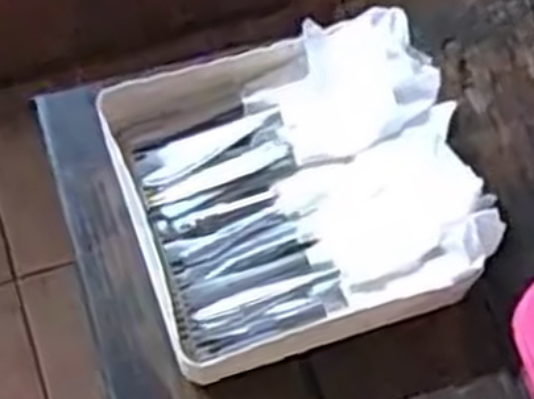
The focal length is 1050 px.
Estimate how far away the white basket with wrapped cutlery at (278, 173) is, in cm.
72.3
